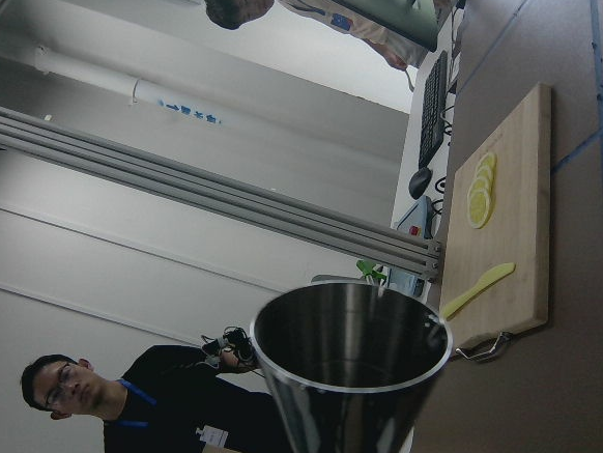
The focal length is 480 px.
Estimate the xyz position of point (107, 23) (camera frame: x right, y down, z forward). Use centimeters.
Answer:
(-102.3, -107.0, 255.5)

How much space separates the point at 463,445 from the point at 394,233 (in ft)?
1.158

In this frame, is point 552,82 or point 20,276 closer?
point 552,82

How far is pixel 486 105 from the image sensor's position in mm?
839

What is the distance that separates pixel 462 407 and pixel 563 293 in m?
0.214

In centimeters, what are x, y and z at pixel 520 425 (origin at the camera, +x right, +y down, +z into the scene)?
(22.2, 20.1, 48.2)

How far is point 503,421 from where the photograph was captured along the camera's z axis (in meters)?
0.514

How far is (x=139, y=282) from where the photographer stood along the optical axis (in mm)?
2628

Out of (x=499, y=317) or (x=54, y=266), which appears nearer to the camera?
(x=499, y=317)

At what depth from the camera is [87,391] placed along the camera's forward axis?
1.665 meters

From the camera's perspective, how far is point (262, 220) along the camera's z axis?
79.9cm

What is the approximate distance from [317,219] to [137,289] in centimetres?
205.1

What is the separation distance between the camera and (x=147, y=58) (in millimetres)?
2686

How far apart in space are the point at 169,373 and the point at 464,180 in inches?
51.11

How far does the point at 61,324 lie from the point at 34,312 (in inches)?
6.05

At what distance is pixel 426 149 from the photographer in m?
1.432

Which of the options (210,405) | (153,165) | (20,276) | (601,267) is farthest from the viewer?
(20,276)

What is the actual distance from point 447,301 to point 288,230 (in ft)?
0.899

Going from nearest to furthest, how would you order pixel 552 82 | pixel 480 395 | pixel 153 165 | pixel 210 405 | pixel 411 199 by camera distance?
pixel 480 395 < pixel 552 82 < pixel 153 165 < pixel 411 199 < pixel 210 405

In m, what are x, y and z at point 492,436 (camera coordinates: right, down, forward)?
(0.209, 0.230, 0.522)

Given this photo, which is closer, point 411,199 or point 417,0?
point 417,0

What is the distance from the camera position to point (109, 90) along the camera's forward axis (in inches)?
109.77

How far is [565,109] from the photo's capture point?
580 mm
